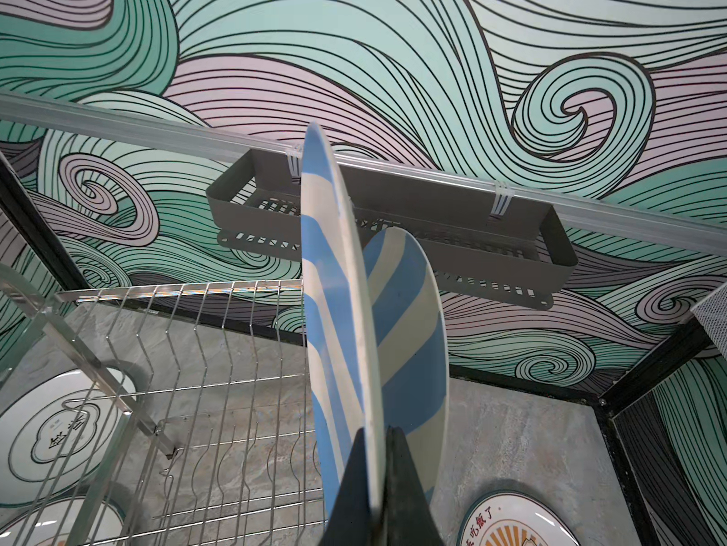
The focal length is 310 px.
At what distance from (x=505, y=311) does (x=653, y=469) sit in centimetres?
37.0

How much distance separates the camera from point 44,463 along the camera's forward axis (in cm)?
49.0

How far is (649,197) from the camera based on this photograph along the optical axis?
380mm

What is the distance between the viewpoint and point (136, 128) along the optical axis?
0.44m

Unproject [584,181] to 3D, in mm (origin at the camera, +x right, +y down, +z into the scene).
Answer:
(290, -113, 386)

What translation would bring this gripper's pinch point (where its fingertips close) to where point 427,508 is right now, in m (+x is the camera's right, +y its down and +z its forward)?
(0.010, -0.002, -0.030)

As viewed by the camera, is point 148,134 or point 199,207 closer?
point 148,134

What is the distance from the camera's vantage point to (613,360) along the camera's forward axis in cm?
58.2

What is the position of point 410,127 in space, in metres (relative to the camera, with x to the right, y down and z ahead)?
(0.062, -0.175, 0.391)

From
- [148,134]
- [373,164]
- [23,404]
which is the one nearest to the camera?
[373,164]

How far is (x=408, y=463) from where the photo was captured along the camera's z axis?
0.08m

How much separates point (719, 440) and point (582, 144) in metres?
0.47

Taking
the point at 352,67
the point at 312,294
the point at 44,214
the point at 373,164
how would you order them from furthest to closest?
the point at 44,214, the point at 373,164, the point at 352,67, the point at 312,294

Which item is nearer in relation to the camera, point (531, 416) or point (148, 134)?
point (148, 134)

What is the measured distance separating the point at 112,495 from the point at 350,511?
23.66 inches

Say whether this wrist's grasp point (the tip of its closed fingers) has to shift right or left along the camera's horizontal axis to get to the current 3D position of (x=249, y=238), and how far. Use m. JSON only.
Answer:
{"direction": "left", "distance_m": 0.128}

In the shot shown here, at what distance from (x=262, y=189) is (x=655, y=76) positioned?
0.48m

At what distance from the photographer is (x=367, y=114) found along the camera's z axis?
392 mm

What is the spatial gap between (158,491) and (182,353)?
0.745 ft

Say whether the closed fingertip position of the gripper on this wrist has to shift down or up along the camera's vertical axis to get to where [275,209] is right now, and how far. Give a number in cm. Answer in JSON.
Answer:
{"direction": "up", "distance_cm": 13.1}

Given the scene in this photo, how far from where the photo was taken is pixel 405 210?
424mm

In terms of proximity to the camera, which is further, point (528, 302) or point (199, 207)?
point (199, 207)

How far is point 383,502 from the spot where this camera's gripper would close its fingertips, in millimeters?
27

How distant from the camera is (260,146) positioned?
1.372 ft

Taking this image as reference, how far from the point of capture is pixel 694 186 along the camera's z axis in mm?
360

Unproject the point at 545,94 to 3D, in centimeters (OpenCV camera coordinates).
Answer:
(20.8, -19.0, 33.7)

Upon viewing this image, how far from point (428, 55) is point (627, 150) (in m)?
0.26
